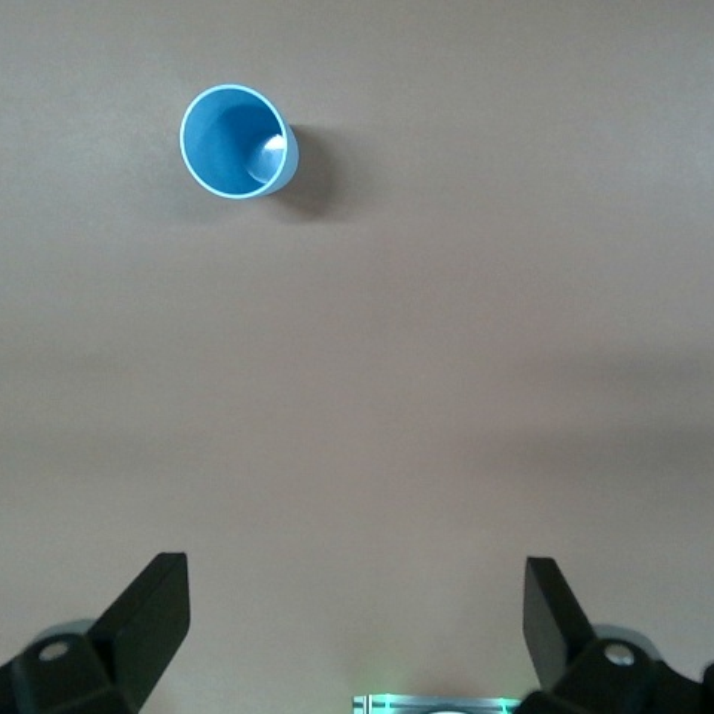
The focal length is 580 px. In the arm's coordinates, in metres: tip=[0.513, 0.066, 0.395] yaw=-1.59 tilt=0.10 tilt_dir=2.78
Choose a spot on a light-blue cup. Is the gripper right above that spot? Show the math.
Light-blue cup: at (238, 145)
Where the gripper would land: (398, 333)
Error right in the image ~ -0.139 m
Error up in the image ~ 0.171 m
Image right, in the arm's axes = (cos(yaw), sin(yaw)) = (cos(-1.59), sin(-1.59)) = (-0.019, -1.000)
Image up, in the arm's axes = (-sin(yaw), cos(yaw)) = (1.000, -0.019)
Move = error right * image right + error up * image up = -0.139 * (-0.019, -1.000) + 0.171 * (1.000, -0.019) = (0.174, 0.136) m
Target = tip + move = (0.513, 0.066) + (0.174, 0.136) = (0.687, 0.202) m
Length of the move = sqrt(0.174**2 + 0.136**2) = 0.221 m
Lined up (within 0.02 m)? 0.221 >= 0.02, so no
